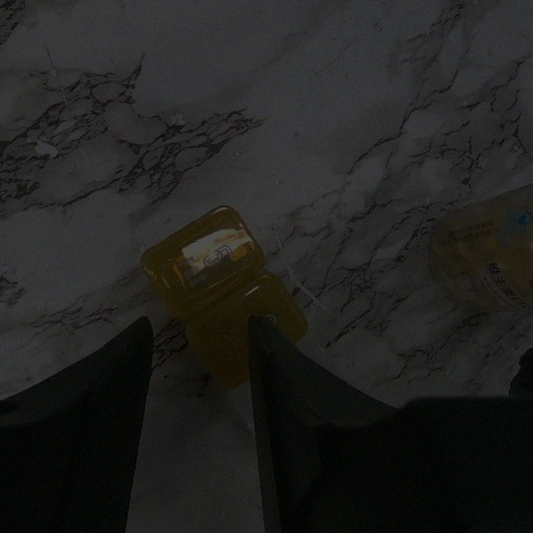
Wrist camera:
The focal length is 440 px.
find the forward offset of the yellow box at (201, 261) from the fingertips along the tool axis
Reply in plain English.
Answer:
In the pointing direction, the distance still to close between the jaws and the yellow box at (201, 261) is 18mm.
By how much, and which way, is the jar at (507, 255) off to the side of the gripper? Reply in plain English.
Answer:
Taken left-right from the claw, the jar at (507, 255) is located 113mm right.
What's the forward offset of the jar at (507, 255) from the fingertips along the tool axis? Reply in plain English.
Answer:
To be level with the jar at (507, 255), the gripper must still advance 24mm.
